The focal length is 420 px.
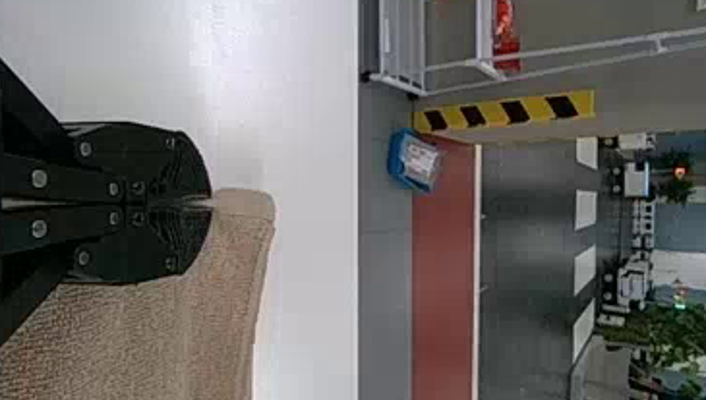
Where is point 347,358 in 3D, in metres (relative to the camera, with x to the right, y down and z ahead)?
(-0.006, 0.146, 0.384)

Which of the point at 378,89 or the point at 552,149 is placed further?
the point at 552,149

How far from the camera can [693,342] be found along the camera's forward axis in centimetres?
701.0

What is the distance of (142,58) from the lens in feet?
0.763

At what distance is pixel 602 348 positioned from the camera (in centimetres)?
722.7

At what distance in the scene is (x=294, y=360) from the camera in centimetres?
33.1

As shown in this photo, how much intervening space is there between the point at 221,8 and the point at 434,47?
1915 mm

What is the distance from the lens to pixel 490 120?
1887 millimetres

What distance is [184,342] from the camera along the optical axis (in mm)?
249

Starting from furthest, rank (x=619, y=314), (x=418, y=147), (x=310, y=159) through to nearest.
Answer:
1. (x=619, y=314)
2. (x=418, y=147)
3. (x=310, y=159)

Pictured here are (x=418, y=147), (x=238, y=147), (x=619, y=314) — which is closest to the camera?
(x=238, y=147)

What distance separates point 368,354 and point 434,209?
2.905 feet

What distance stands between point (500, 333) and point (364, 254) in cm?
200.3

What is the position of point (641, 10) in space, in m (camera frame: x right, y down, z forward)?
(1.050, -0.692, 1.519)

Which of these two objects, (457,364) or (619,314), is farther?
(619,314)

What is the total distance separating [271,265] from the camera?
1.017 ft

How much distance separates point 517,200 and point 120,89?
3.709 meters

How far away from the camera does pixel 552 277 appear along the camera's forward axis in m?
4.681

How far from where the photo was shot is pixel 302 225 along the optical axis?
0.335 meters

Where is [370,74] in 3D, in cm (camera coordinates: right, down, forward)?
(7.1, -52.1, 174.0)

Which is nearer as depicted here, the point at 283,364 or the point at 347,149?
the point at 283,364

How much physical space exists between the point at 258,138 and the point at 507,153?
335.2cm

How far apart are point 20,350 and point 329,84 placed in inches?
10.64
